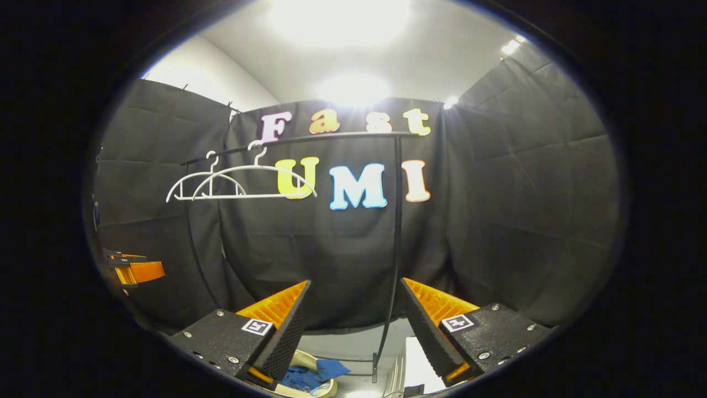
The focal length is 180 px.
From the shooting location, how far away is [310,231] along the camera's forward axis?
3.392 ft

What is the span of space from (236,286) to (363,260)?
983mm

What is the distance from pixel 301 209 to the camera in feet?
3.46

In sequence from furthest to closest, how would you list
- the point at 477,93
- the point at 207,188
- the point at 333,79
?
the point at 333,79, the point at 207,188, the point at 477,93

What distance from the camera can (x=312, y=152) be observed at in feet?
3.66

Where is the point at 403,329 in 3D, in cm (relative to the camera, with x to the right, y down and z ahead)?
(36.3, 106.4, 96.5)

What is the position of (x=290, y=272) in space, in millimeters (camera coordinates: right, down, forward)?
(-409, 500, 992)

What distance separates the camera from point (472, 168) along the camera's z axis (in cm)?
82.8

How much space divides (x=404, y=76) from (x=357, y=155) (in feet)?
7.15

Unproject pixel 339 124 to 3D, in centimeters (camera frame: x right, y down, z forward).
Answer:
(-10.3, -62.1, 112.3)

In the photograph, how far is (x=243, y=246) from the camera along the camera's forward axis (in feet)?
3.34

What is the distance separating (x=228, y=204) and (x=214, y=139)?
0.58 meters

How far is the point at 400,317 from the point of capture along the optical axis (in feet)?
3.55

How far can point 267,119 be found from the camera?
111.1 cm

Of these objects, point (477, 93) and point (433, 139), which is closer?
point (477, 93)

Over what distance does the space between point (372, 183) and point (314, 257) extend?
616mm

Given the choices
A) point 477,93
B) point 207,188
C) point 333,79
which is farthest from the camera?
point 333,79

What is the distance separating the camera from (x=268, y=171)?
1100mm

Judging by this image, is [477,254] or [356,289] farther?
[356,289]

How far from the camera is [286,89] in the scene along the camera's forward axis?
223.7cm

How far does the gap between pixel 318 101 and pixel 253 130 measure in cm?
56.7

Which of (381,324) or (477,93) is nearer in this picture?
(477,93)

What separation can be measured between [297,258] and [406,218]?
2.342ft
